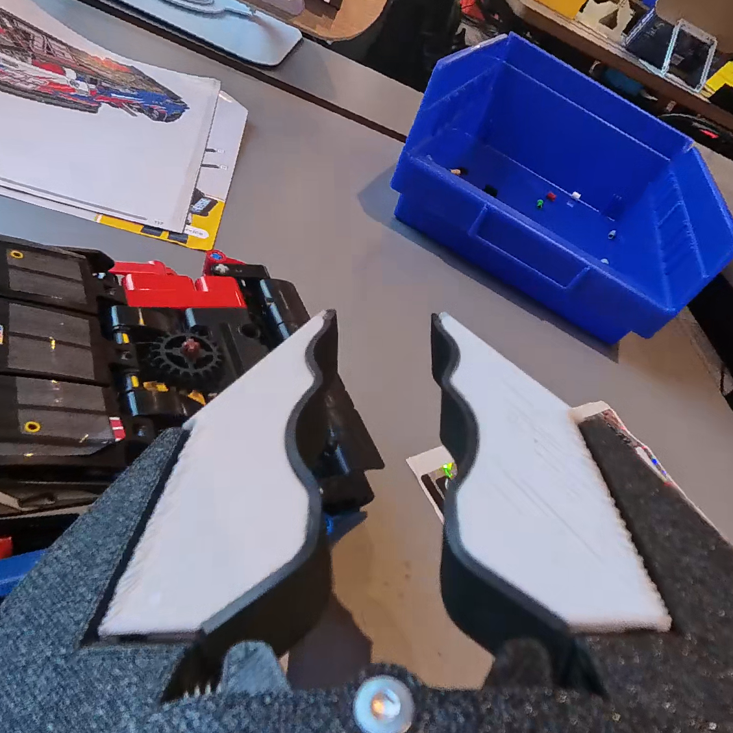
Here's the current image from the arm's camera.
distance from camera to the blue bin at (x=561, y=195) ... 55.2 cm.
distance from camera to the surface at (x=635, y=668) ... 5.7 cm.
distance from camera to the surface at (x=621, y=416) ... 31.7 cm.
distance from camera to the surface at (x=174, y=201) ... 29.5 cm.
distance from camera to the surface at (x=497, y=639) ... 7.1 cm.
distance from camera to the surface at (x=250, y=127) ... 39.5 cm.
